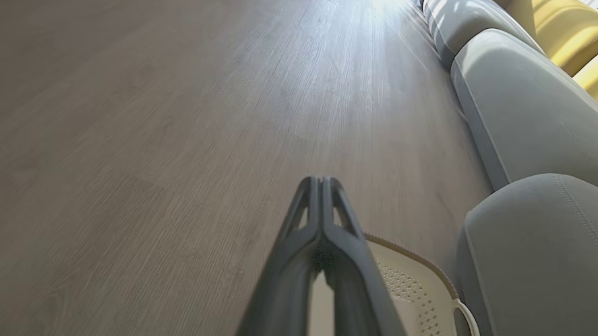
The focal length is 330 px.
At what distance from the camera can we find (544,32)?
188.7cm

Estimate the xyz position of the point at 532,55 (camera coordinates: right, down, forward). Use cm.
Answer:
(100.9, -48.7, 130.4)

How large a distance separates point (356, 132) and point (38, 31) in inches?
32.89

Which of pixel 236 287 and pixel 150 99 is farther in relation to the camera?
pixel 150 99

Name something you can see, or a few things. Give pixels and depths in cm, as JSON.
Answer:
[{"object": "basket", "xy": [432, 324], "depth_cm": 54.3}, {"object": "seat", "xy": [547, 291], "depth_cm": 50.1}]

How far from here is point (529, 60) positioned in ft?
3.976

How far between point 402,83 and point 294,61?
551 mm

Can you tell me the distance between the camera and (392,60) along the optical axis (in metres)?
1.551

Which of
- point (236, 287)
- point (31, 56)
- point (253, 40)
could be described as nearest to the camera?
point (236, 287)

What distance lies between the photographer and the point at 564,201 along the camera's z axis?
0.554m

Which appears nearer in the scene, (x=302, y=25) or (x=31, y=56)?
(x=31, y=56)

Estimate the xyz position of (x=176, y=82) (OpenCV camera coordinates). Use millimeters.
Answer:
(-302, -214, 836)

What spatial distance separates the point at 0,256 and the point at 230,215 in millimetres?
324

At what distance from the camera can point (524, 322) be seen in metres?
0.514

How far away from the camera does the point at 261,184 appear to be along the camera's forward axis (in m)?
0.725

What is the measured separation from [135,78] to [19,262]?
462mm

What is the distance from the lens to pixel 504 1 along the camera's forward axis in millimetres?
2439

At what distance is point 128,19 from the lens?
3.040ft
